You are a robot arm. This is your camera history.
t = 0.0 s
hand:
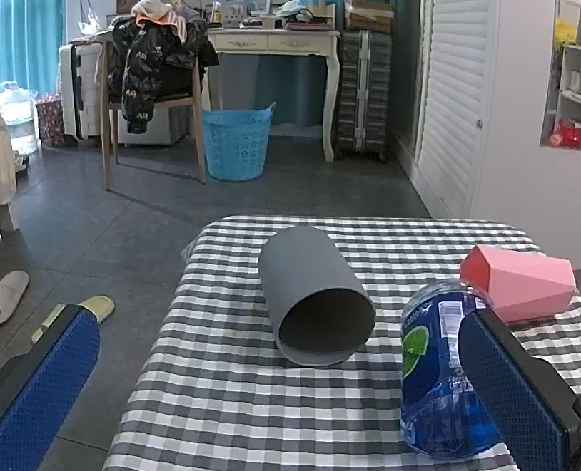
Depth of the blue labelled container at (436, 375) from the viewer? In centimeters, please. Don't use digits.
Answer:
twenty-three centimetres
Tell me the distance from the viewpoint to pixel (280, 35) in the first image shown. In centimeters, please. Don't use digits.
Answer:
two hundred thirteen centimetres
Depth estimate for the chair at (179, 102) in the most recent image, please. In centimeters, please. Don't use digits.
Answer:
one hundred eighty-five centimetres
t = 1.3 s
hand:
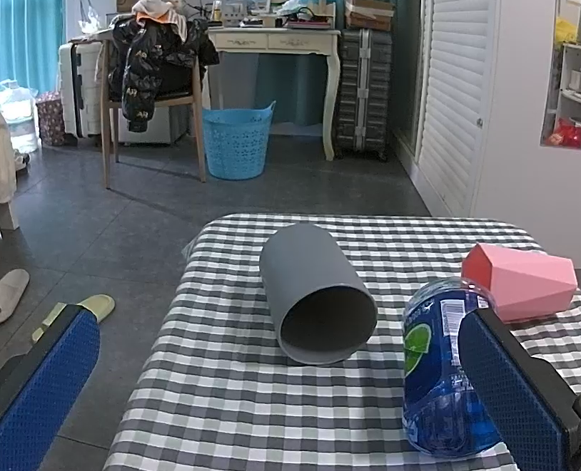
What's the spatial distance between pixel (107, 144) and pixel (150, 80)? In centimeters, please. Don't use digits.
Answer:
forty-four centimetres
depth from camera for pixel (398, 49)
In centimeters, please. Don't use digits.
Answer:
two hundred twenty-five centimetres
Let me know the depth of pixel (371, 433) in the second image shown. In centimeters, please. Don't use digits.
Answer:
twenty-six centimetres
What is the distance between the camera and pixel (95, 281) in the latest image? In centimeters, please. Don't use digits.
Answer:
one hundred twenty-seven centimetres
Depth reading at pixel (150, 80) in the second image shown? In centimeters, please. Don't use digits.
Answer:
one hundred fifty-seven centimetres
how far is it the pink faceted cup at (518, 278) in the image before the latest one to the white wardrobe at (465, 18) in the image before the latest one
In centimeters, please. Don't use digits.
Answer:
one hundred thirty-three centimetres
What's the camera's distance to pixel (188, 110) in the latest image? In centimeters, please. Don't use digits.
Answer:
two hundred fifty-nine centimetres
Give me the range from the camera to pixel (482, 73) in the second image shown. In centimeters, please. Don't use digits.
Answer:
one hundred nineteen centimetres
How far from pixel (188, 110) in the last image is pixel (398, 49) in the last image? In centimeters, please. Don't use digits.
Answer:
one hundred thirty-two centimetres
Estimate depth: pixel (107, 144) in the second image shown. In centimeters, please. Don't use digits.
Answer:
one hundred eighty-four centimetres
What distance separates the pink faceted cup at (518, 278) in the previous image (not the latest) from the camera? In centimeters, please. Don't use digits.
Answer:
thirty-two centimetres
